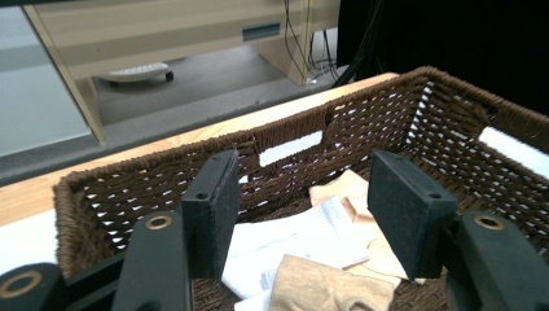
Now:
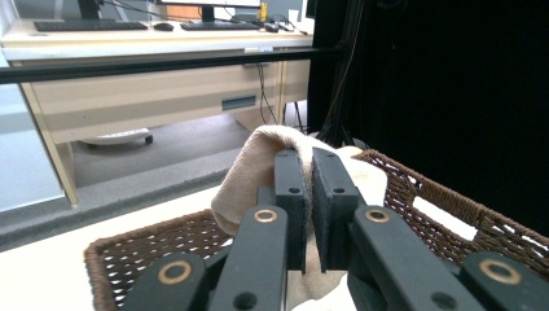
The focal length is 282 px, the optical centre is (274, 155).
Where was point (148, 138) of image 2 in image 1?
[168, 74]
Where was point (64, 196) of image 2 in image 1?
[90, 133]
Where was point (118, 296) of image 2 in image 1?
[114, 237]
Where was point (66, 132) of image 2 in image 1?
[83, 67]
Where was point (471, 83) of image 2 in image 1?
out of view
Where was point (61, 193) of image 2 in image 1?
[88, 130]
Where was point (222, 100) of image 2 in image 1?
[242, 29]
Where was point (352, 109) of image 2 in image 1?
[390, 37]
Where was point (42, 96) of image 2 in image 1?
[51, 26]
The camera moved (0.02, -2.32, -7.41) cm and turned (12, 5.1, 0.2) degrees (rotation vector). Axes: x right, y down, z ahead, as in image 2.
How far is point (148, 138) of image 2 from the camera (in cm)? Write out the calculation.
Same point in image 1: (168, 74)
Lens distortion: small
Corrected for the turn = (168, 74) rotated by (-12, -5.1, -0.2) degrees = (143, 134)
Shift in x = 143 - 148 = -5 px, too small to triangulate
Depth by eye ≈ 192.1 cm
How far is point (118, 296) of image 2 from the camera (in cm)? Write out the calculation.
Same point in image 1: (114, 237)
Lens distortion: small
Corrected for the turn = (114, 237) rotated by (-12, -5.1, -0.2) degrees = (62, 315)
Shift in x = 62 - 118 = -56 px
Pixels from centre = 62 - 274 = -212 px
Depth = (focal length · move right - pixels from centre · move ahead) / shift = (282 · 0.02 - (-212) · (-7.41)) / (-56) = (5.64 - 1570.92) / (-56) = -1565.28 / (-56) = 28.0 cm
